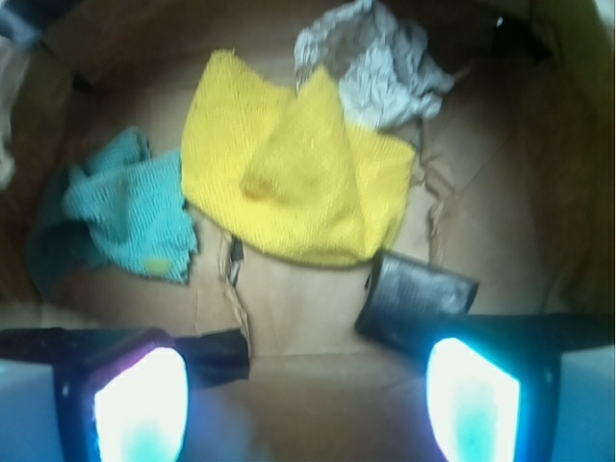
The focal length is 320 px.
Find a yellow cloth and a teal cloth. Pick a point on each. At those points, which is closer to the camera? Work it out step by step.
Yellow cloth: pixel (306, 185), depth ≈ 13.1 cm
Teal cloth: pixel (112, 207), depth ≈ 15.4 cm
Compare the depths: 13.1 < 15.4
Answer: yellow cloth
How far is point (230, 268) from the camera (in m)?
0.163
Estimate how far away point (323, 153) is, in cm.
12.2
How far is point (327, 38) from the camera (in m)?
0.128
